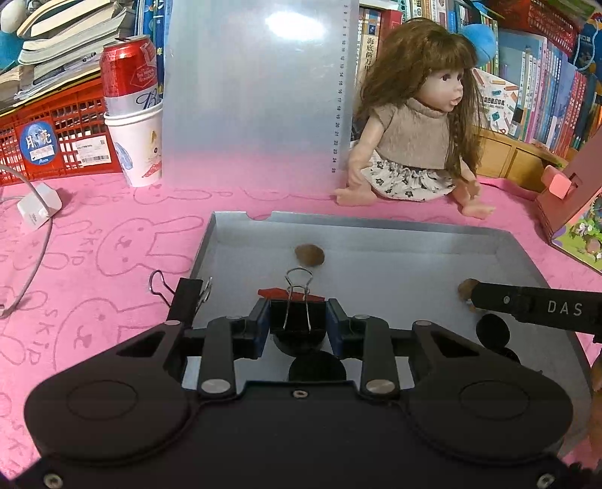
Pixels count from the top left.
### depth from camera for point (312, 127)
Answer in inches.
11.9 in.

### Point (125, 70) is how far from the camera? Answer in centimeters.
21.0 cm.

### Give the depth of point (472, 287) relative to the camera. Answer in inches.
8.0 in.

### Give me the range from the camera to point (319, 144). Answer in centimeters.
30.9 cm.

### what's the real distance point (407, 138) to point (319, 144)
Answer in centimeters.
10.9 cm.

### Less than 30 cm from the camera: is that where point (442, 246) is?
Yes.

